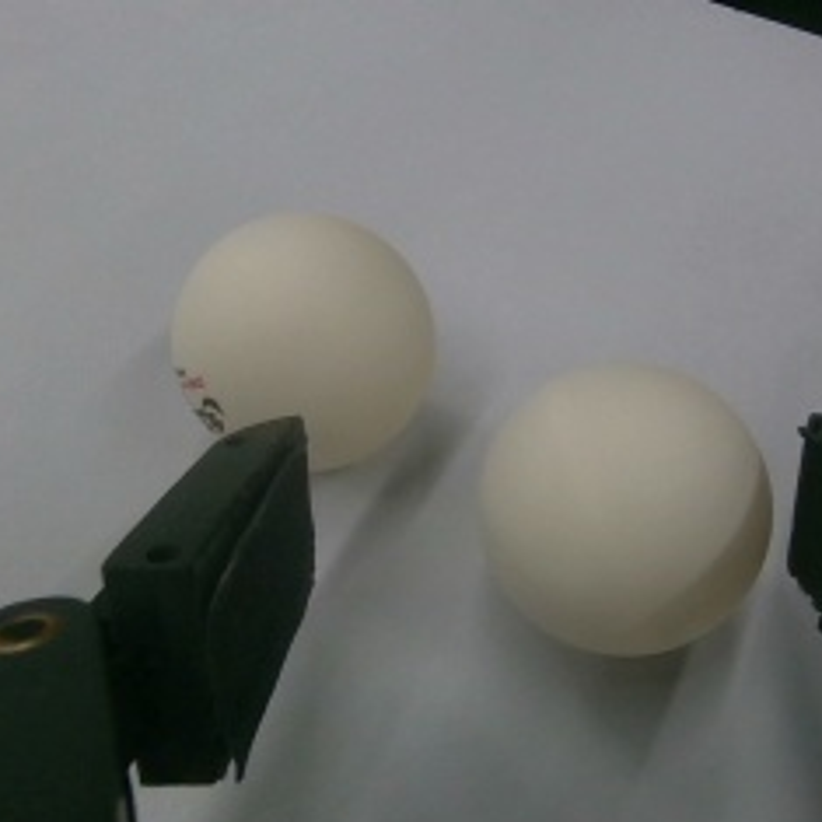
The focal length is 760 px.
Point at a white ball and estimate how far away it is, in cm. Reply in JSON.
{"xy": [627, 505], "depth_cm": 9.0}
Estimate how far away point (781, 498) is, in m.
0.134
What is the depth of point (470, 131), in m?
0.196
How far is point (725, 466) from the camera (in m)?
0.094
